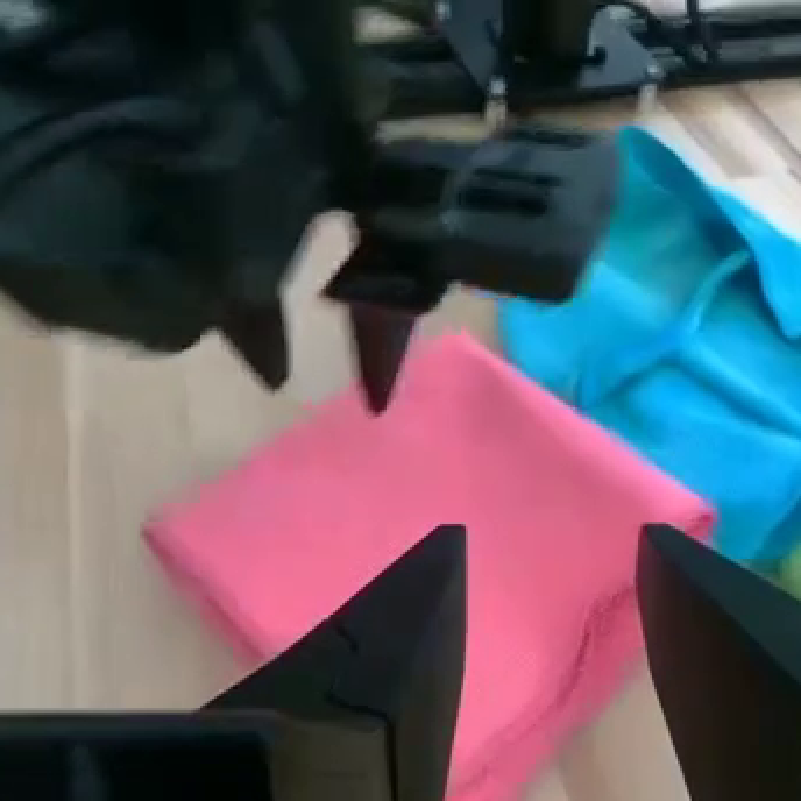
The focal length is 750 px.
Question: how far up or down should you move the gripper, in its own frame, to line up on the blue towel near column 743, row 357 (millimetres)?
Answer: 37 millimetres down.

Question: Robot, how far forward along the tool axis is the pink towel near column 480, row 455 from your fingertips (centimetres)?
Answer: 16 centimetres.

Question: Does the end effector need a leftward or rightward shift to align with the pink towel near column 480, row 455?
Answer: Left.

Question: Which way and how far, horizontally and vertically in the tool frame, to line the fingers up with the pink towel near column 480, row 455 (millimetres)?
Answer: 15 millimetres left; 52 millimetres down.

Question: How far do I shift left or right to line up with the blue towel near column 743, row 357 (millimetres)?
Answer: 105 millimetres right.

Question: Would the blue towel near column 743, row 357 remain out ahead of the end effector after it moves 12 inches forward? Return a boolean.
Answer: False

